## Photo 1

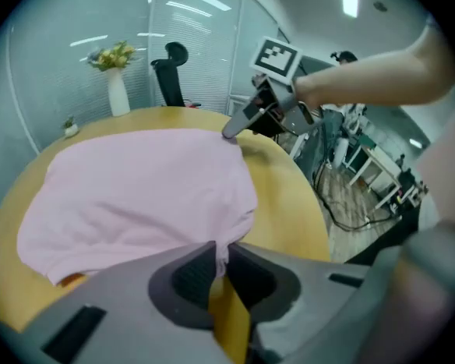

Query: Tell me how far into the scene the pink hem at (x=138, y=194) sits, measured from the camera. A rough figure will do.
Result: 107 millimetres
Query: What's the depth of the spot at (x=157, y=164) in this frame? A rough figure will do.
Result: 140 millimetres
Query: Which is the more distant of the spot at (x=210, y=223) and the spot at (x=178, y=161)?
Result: The spot at (x=178, y=161)
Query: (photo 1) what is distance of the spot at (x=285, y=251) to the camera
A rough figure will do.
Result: 111 millimetres
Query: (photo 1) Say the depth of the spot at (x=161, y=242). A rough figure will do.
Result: 89 millimetres
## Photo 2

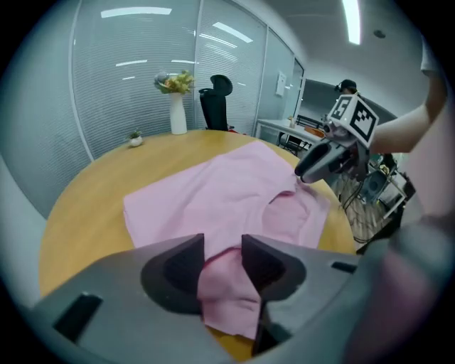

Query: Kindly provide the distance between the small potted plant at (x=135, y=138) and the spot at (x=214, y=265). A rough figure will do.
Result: 581 millimetres
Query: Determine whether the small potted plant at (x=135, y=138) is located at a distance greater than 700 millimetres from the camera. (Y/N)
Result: N
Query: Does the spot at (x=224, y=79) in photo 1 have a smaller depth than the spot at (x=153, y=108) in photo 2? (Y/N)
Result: N
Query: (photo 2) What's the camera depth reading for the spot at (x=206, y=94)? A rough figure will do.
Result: 686 millimetres
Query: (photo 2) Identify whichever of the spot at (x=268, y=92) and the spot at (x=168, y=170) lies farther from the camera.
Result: The spot at (x=268, y=92)
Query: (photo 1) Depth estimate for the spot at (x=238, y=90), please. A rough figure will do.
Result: 1510 millimetres
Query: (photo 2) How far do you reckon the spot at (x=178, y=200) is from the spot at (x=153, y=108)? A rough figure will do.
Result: 1029 millimetres
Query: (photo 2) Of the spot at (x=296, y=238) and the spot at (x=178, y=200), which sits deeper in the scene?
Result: The spot at (x=178, y=200)
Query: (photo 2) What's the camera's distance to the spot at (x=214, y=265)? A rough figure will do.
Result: 111 millimetres
